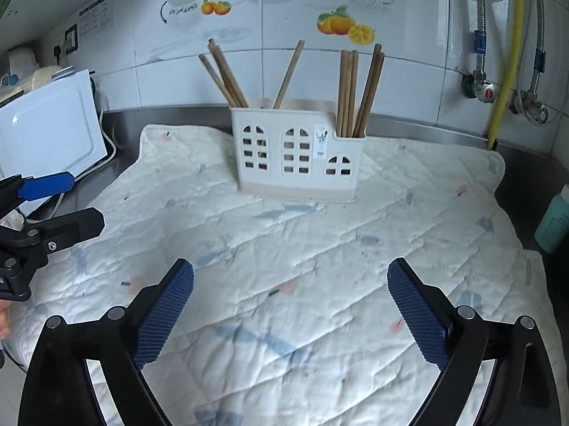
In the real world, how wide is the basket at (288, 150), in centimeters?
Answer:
18.3 centimeters
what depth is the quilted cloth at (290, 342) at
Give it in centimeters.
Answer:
20.0 centimeters
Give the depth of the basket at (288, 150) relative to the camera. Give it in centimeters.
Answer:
34.9 centimeters
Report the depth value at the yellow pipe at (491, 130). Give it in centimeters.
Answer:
35.1 centimeters
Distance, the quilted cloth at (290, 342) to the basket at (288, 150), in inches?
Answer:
9.6 inches
